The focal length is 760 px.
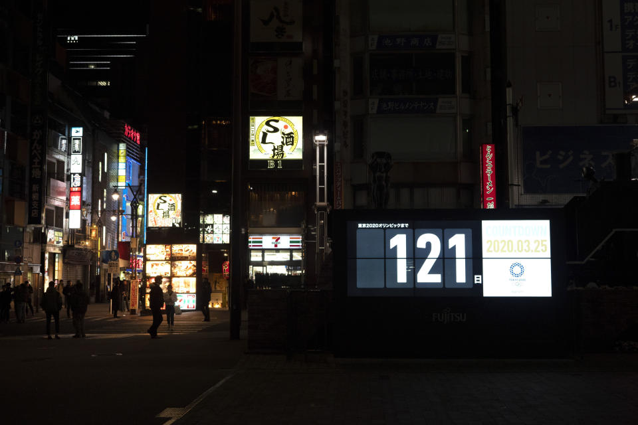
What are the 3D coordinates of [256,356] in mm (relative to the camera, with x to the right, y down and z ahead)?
(-1456, 3337, 17656)

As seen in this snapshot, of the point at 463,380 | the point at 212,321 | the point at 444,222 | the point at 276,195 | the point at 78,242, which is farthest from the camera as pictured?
the point at 78,242

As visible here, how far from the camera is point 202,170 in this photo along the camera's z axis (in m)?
50.9

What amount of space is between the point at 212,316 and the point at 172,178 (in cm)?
1657

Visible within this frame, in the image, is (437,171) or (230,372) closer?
(230,372)

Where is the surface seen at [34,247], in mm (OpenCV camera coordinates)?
(-19286, 2363, 51562)

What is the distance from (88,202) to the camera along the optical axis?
66188mm

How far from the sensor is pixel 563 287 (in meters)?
16.3

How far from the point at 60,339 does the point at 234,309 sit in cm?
688

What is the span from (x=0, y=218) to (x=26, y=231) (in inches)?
228

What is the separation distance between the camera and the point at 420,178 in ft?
116

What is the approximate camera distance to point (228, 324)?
31.9 metres

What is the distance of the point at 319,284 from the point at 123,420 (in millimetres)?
12808

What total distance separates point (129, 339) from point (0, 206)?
23518 mm

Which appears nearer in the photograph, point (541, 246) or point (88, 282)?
point (541, 246)

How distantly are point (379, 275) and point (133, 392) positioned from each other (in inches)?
236

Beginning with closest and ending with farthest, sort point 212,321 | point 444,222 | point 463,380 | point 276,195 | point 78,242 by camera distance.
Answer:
point 463,380, point 444,222, point 212,321, point 276,195, point 78,242

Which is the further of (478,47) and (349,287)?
(478,47)

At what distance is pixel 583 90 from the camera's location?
35.8 meters

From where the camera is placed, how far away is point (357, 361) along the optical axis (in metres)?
16.1

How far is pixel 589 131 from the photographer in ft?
116

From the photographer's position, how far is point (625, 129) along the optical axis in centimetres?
3506

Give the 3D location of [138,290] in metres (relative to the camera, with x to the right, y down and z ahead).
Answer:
(-10.23, 4.43, 43.16)
